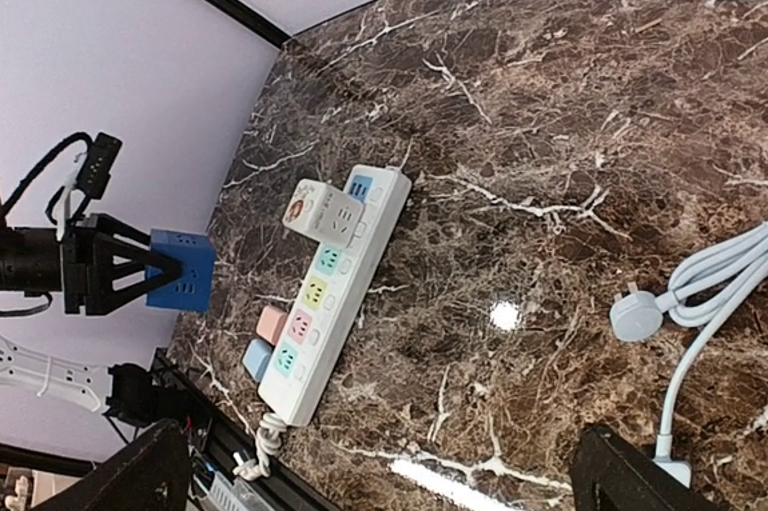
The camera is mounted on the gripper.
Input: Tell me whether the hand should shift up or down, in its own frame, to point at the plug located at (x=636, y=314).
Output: down
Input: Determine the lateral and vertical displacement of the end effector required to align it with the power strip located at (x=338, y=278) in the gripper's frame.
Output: left 4.7cm; down 17.5cm
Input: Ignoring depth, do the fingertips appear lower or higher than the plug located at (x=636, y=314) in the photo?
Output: lower
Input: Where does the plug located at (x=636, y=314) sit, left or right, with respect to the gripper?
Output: right
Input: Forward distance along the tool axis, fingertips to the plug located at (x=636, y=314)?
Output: approx. 15.5cm
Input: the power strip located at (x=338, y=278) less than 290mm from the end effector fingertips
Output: no
